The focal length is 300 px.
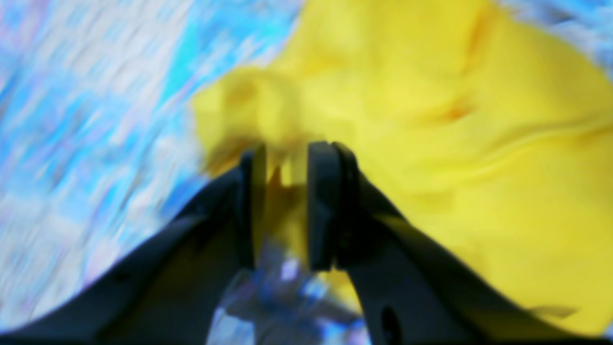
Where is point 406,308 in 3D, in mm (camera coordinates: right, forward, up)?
(22, 66, -30)

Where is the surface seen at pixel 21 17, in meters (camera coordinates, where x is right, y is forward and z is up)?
(-0.199, 0.203, 0.108)

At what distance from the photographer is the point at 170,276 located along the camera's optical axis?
6.2 centimetres

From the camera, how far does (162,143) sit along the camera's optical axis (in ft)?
0.615

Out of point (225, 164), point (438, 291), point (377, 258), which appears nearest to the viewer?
point (438, 291)

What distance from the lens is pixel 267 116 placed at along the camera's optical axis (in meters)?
0.173

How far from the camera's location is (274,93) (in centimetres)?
17.3

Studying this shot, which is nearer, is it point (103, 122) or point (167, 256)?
point (167, 256)

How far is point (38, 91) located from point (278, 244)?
0.626 ft

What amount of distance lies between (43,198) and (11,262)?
4.6cm

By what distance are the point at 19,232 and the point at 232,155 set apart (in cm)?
15.0

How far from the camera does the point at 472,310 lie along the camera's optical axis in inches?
2.10

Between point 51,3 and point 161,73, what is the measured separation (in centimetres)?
9.9

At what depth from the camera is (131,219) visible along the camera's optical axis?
184mm

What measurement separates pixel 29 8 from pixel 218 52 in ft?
0.469

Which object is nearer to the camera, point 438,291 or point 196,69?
point 438,291

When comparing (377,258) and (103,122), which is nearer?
(377,258)

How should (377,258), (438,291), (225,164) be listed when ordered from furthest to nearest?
1. (225,164)
2. (377,258)
3. (438,291)

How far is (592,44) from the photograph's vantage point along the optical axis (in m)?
0.178

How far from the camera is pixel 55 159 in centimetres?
19.0

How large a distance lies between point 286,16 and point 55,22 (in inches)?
6.27

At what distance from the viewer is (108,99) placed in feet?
0.627

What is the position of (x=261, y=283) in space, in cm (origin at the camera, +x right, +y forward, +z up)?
(-2.7, 17.9, -6.7)
